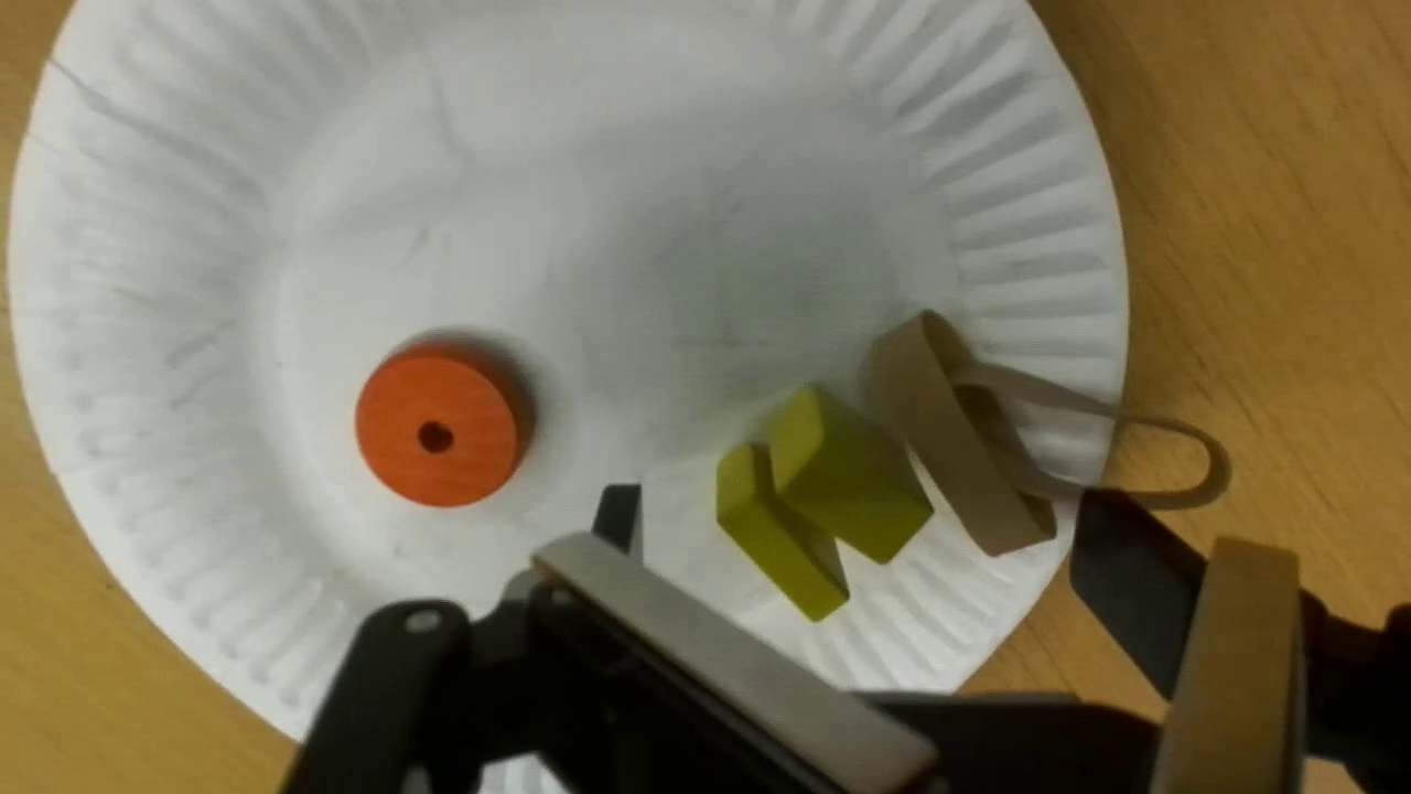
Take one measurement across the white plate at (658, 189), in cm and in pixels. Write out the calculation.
True span ≈ 22.1 cm
Edges: (21, 367), (1122, 367)
Span in pixels = 1122 − 21 = 1101 px
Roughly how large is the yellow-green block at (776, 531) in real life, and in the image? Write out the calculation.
True span ≈ 4.0 cm
Edges: (721, 460), (836, 608)
Span in pixels = √((836 − 721)² + (608 − 460)²) = 187 px
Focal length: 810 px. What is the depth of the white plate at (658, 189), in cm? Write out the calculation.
Distance from the camera = focal length × true span / span in pixels = 810 × 22.1 / 1101 = 16.3 cm
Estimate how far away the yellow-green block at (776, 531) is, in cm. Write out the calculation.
Distance from the camera = focal length × true span / span in pixels = 810 × 4.0 / 187 = 17.3 cm
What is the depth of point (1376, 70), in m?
0.166
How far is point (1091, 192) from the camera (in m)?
0.154
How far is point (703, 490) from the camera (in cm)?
19.1
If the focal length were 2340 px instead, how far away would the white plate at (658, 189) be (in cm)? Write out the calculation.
Distance from the camera = focal length × true span / span in pixels = 2340 × 22.1 / 1101 = 47.0 cm
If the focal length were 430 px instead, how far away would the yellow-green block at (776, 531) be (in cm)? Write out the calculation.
Distance from the camera = focal length × true span / span in pixels = 430 × 4.0 / 187 = 9.2 cm
